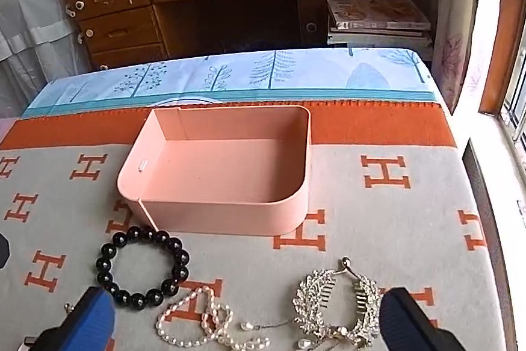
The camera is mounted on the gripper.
the pink rectangular plastic tray width = 0.185 meters.
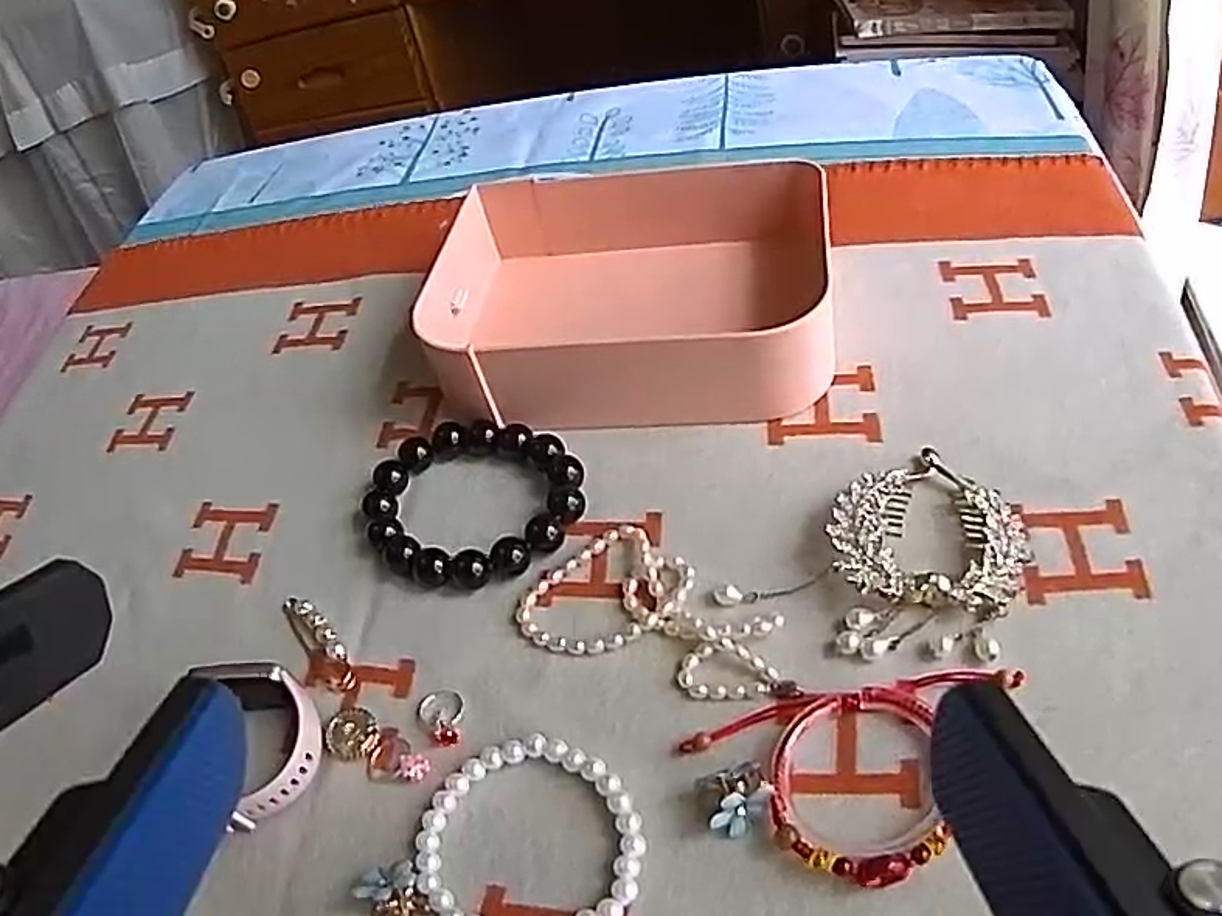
the pink tray width = 0.187 meters.
